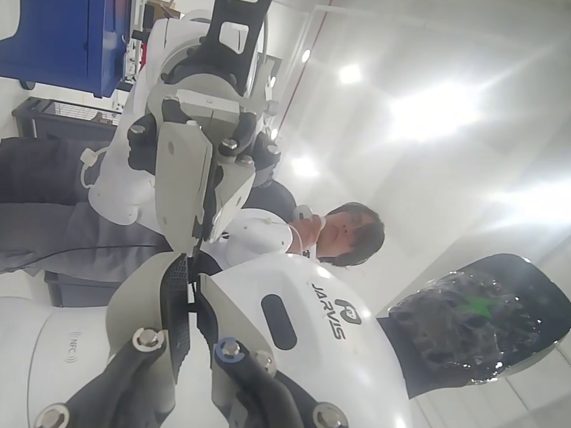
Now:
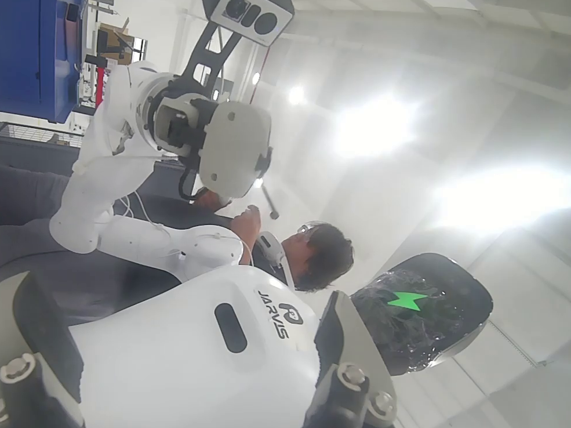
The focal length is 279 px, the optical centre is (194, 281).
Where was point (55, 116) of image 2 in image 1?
[101, 90]
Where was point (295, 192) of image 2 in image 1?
[341, 179]
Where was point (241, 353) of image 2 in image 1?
[290, 351]
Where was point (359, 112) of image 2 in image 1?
[418, 95]
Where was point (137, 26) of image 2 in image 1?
[183, 1]
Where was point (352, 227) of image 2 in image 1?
[401, 218]
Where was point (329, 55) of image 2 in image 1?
[388, 31]
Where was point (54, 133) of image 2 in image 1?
[98, 111]
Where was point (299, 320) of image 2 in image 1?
[357, 319]
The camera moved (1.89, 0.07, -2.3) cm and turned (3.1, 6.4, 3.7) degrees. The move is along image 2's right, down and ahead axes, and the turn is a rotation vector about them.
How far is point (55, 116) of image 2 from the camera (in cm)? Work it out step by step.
Match in image 1: (101, 90)
Lens distortion: too large to triangulate
Depth by eye ≈ 63.1 cm
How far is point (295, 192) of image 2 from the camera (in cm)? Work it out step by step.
Match in image 1: (341, 179)
Lens distortion: small
With the camera's turn undone = (341, 179) rotated by (-3.1, -6.4, -3.7) degrees = (295, 193)
Shift in y = 193 − 192 = 1 px, too small to triangulate
Depth by eye ≈ 558.9 cm
